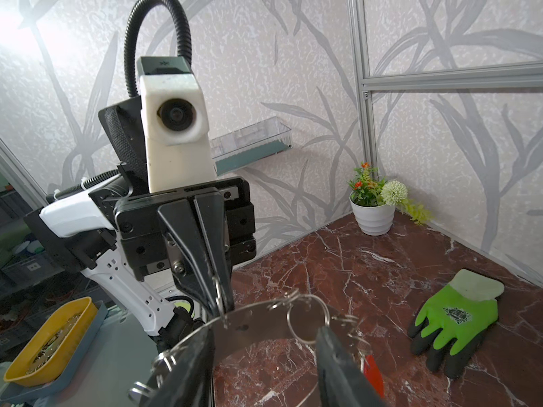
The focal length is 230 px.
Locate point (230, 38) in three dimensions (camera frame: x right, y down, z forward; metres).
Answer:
(-0.115, -0.425, 0.628)

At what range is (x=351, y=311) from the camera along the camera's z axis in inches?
22.12

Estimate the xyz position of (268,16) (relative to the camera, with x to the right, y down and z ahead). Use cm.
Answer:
(-1.0, -48.5, 63.6)

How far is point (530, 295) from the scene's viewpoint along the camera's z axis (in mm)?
483

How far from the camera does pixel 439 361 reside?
16.77 inches

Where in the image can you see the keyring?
[289, 323]

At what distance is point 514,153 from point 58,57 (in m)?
1.027

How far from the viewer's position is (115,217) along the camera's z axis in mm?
146

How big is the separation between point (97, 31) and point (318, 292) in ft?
2.735

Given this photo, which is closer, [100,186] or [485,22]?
[100,186]

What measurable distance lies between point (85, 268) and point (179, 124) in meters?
0.411

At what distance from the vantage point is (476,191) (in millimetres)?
575

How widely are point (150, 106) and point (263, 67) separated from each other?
2.109 ft

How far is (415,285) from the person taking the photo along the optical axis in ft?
1.865

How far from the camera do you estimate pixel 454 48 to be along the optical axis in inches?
19.74

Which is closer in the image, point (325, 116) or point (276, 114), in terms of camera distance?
point (276, 114)

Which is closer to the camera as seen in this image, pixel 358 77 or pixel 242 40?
pixel 242 40

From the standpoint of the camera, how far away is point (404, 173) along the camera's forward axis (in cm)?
77.1
